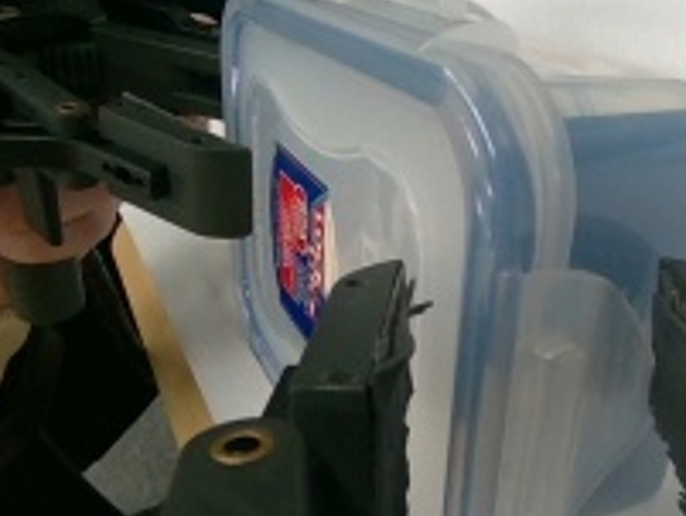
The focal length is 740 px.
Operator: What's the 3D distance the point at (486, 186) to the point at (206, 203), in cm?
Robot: 10.3 centimetres.
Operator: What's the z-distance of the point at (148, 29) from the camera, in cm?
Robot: 24.9 centimetres.
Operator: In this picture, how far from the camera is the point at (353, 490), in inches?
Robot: 2.9 inches.
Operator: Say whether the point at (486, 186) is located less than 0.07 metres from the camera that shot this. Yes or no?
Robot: No.
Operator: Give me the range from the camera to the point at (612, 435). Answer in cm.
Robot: 11.5 centimetres.
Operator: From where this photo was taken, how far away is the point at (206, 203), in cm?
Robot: 17.9 centimetres.
